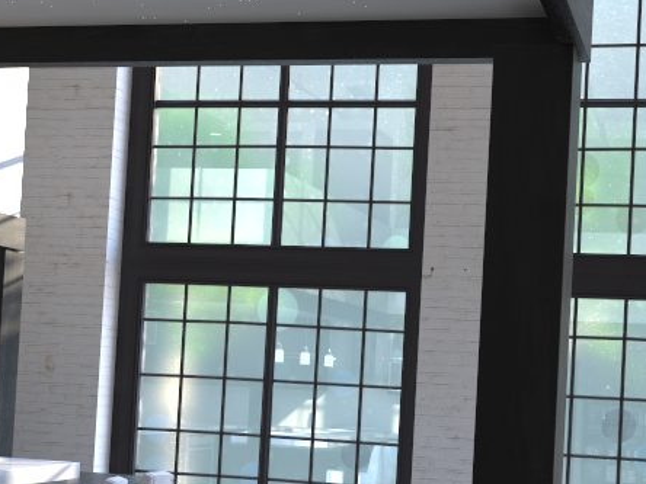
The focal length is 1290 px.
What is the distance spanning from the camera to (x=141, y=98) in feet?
33.9

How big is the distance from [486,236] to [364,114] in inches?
290

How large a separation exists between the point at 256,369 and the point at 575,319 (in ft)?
8.04

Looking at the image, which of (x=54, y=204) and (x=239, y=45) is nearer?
(x=239, y=45)

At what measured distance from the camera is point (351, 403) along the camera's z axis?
9.59m

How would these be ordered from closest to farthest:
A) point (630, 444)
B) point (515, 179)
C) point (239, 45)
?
point (515, 179) < point (239, 45) < point (630, 444)

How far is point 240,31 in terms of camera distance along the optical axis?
288 centimetres

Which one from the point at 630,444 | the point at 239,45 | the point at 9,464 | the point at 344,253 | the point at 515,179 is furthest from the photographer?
the point at 344,253

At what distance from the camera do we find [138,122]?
1030 cm

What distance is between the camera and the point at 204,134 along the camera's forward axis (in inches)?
401

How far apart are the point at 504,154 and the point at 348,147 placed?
287 inches

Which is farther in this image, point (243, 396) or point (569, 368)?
point (243, 396)

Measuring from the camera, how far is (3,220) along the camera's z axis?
775cm

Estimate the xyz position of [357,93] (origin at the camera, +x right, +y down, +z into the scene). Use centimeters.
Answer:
(26, -111, 986)

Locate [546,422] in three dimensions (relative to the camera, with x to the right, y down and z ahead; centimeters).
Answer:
(43, 35, 245)

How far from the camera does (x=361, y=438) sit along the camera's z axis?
9.53 m

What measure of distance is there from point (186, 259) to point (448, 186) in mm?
2176

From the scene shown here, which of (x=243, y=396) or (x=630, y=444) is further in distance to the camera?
(x=243, y=396)

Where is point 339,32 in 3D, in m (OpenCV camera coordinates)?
(0.04, -0.45, 2.81)

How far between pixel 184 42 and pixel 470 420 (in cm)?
644

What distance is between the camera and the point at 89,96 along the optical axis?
10.2 m

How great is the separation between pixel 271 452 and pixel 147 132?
8.80ft

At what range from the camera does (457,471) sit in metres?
8.96
